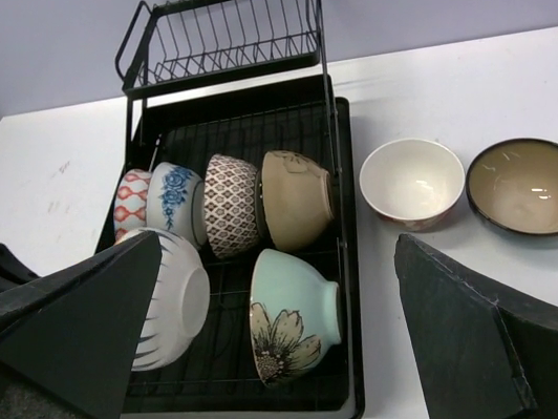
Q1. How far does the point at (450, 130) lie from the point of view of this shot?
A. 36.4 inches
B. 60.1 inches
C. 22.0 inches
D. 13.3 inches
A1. C

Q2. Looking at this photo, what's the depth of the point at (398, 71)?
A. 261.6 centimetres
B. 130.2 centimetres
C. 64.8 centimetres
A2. C

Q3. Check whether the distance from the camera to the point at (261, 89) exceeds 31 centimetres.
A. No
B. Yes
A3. B

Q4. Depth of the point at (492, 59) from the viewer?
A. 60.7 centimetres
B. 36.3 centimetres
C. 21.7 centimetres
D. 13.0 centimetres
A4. A

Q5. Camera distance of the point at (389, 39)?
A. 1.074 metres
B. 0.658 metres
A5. B

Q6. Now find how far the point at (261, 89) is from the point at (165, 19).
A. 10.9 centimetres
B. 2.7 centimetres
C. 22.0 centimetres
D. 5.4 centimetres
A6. C

